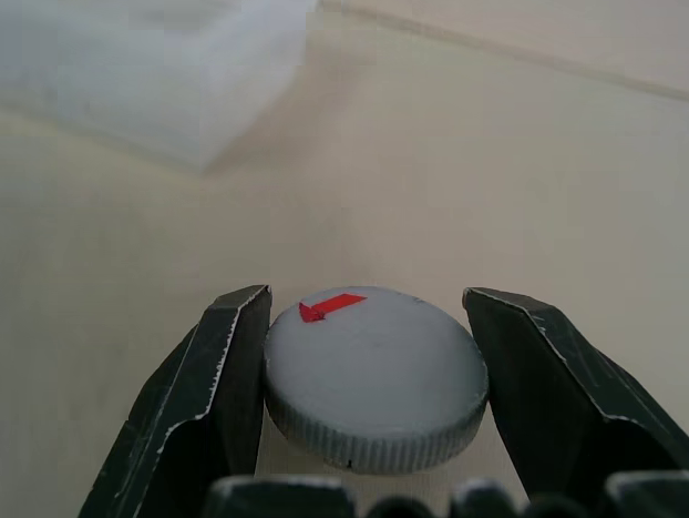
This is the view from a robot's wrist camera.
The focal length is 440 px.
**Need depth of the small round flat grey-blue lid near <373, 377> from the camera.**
Estimated at 8.0 cm.

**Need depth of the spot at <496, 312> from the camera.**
Estimated at 8.5 cm.

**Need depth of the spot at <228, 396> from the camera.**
Estimated at 6.5 cm.

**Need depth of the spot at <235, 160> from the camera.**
Estimated at 16.5 cm.

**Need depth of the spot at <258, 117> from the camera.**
Estimated at 18.5 cm.

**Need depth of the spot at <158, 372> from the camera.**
Estimated at 6.4 cm.

